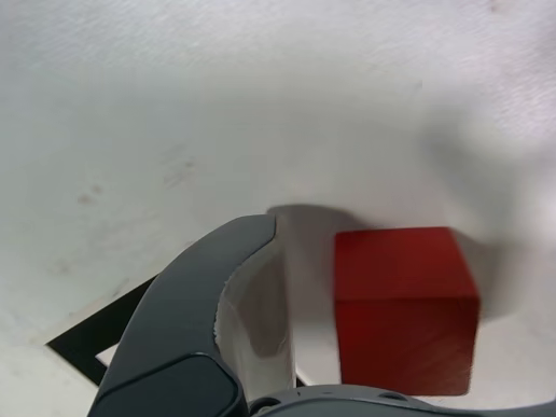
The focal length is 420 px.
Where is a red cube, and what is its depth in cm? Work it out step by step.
Location: (405, 288)
Edge pixels: (335, 314), (478, 310)
Size in the image = sqrt((478 - 335)^2 + (314 - 310)^2) = 143 px
Actual size ≈ 3.9 cm
Distance = focal length * actual size / size in the image = 420 * 3.9 / 143 = 11.5 cm
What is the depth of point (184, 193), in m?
0.151
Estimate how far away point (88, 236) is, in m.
0.166
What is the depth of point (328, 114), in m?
0.130
